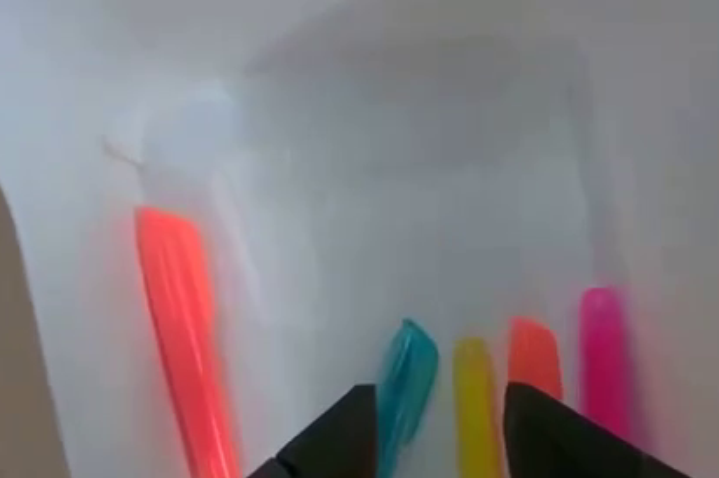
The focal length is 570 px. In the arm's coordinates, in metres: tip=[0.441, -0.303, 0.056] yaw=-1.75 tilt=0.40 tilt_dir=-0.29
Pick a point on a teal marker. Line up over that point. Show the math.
Teal marker: at (405, 382)
Spot straight below the gripper: (421, 384)
Error right in the image ≈ -0.004 m
Error up in the image ≈ 0.000 m
Image right, in the arm's axes = (cos(yaw), sin(yaw)) = (cos(-1.75), sin(-1.75)) = (-0.178, -0.984)
Image up, in the arm's axes = (-sin(yaw), cos(yaw)) = (0.984, -0.178)
Move = error right × image right + error up × image up = -0.004 × (-0.178, -0.984) + 0.000 × (0.984, -0.178) = (0.001, 0.004) m
Target = tip + move = (0.441, -0.303) + (0.001, 0.004) = (0.442, -0.299) m
Length of the move = √(0.001² + 0.004²) = 0.004 m
Already lined up (within 0.02 m)? 0.004 < 0.02, so yes
